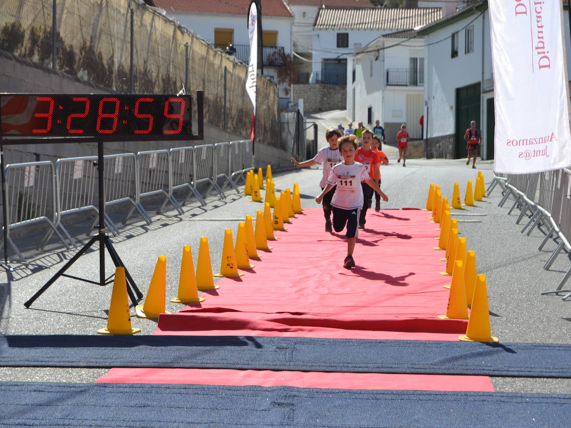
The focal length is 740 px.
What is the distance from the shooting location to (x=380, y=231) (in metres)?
12.7

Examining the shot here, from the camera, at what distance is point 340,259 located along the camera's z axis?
10.1 m

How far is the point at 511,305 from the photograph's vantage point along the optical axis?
24.6ft

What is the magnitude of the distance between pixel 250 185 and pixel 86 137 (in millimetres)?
11503

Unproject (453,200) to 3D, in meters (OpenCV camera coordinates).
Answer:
(3.56, -0.29, 15.77)

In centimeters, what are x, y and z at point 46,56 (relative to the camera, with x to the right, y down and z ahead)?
(-461, -304, 1437)

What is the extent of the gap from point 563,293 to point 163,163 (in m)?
9.30

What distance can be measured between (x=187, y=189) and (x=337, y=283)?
39.3 ft

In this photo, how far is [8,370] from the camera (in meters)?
5.45

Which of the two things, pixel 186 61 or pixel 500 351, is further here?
pixel 186 61

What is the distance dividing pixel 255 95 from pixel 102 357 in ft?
52.9

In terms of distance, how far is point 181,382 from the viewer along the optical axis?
16.8 feet

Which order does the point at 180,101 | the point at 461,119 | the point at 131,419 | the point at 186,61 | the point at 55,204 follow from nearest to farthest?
1. the point at 131,419
2. the point at 180,101
3. the point at 55,204
4. the point at 186,61
5. the point at 461,119

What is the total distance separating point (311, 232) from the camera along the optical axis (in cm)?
1264

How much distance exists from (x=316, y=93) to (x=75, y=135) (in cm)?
6081

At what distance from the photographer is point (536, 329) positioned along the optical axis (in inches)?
260

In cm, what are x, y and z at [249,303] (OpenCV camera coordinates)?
(-35, 89, 741)

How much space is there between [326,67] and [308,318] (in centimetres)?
6277

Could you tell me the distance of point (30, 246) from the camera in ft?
36.7

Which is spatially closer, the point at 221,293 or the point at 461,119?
the point at 221,293

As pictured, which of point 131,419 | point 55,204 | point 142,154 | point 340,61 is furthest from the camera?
point 340,61

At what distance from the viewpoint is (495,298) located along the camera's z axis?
784 cm

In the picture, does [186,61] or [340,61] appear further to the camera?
[340,61]
